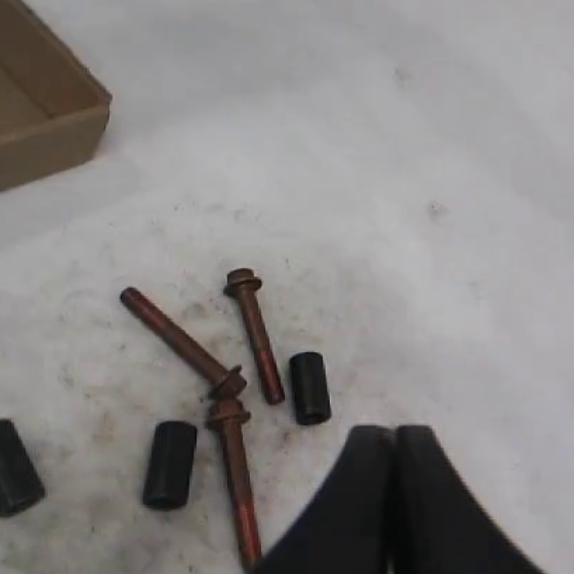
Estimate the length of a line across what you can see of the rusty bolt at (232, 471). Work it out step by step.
Real span ≈ 6.7 cm
Edges: (226, 399), (240, 557)
Apparent span = √((240 − 226)² + (557 − 399)²) = 159 px
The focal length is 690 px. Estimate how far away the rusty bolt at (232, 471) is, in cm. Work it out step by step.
Depth = focal length × real span ÷ apparent span = 690 × 6.7 ÷ 159 = 29.1 cm
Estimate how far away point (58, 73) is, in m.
0.365
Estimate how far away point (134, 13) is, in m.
0.468
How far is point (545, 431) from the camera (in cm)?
41.7
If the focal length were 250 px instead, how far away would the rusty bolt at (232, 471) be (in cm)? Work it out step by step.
Depth = focal length × real span ÷ apparent span = 250 × 6.7 ÷ 159 = 10.5 cm
